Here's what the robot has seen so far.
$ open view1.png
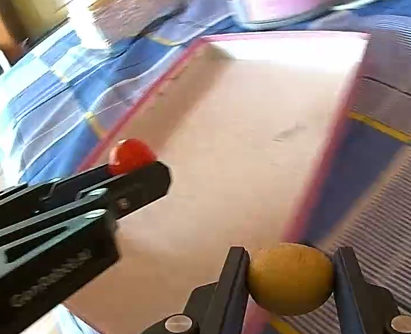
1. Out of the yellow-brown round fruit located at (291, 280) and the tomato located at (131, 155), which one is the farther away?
tomato
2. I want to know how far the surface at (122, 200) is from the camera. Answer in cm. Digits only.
15.6
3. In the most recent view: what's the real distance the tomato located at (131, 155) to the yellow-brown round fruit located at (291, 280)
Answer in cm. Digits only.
11.3
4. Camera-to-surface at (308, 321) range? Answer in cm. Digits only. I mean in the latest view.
16.7
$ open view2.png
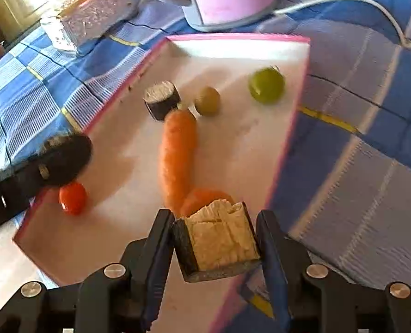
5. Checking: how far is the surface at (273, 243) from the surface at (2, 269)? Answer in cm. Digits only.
120.8
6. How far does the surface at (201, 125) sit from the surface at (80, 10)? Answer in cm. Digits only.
35.8
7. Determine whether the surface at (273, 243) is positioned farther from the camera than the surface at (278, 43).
no
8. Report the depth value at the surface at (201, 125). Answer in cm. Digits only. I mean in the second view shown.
26.1
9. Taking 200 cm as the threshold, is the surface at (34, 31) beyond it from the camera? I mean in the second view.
no
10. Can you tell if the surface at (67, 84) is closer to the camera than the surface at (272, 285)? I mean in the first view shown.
no
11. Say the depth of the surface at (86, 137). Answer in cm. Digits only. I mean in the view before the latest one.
37.5
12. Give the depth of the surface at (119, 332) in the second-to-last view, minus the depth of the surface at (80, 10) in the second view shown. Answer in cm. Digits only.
-21.3
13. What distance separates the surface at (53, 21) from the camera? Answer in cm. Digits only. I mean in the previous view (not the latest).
364.2
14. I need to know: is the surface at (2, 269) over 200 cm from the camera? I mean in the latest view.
no
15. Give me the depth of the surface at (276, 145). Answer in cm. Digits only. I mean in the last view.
22.6
